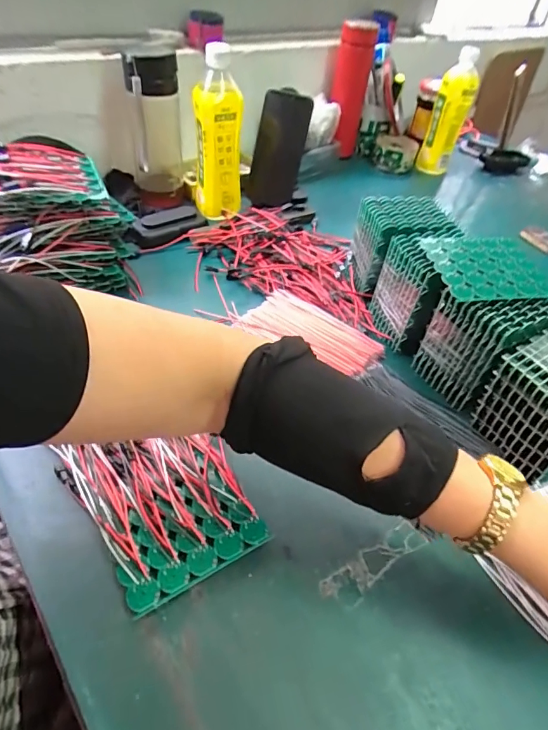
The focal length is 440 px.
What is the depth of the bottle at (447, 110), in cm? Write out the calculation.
Opposite edges: (473, 46), (431, 175)
True span: about 24.7 cm
Span in the image = sqrt((473 - 431)^2 + (175 - 46)^2) = 136 px
Distance = focal length * true span / span in the image = 440 * 24.7 / 136 = 79.9 cm
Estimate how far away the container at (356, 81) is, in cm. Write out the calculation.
Opposite edges: (369, 20), (340, 158)
True span: about 24.8 cm
Span in the image = sqrt((369 - 340)^2 + (158 - 20)^2) = 141 px
Distance = focal length * true span / span in the image = 440 * 24.8 / 141 = 77.4 cm
